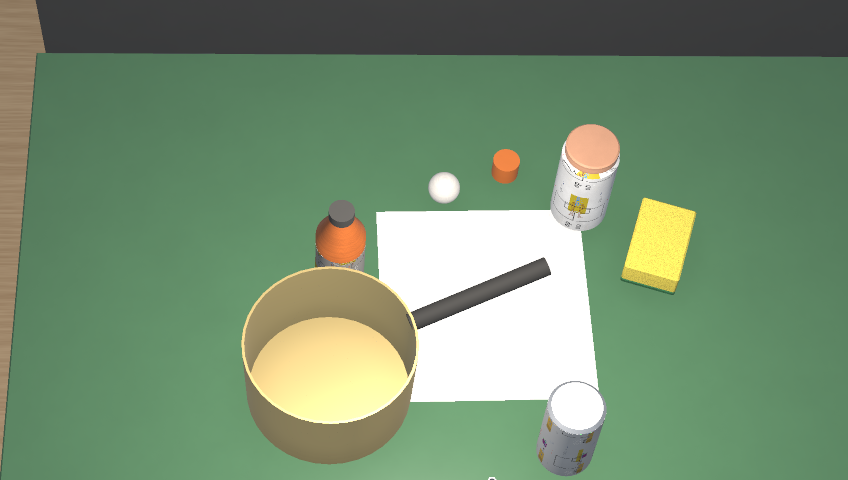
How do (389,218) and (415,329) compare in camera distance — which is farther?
(389,218)

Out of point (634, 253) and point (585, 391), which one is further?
point (634, 253)

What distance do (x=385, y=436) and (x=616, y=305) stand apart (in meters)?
0.34

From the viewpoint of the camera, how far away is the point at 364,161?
92.54 inches

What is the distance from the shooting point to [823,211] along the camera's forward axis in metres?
2.35

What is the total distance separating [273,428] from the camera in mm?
2098

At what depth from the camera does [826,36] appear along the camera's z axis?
8.563ft

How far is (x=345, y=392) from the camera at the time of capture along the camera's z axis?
217.7 cm

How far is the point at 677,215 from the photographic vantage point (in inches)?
90.22

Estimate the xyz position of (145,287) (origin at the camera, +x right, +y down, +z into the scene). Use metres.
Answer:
(-0.337, 0.057, 2.238)

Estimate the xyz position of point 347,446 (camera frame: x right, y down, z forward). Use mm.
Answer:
(-87, 234, 2094)

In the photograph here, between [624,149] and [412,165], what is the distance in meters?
0.28

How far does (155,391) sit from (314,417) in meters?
0.19

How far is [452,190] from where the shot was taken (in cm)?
229.7

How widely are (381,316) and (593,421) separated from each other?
29.7cm

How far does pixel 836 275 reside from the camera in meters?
2.30

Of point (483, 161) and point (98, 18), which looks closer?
point (483, 161)
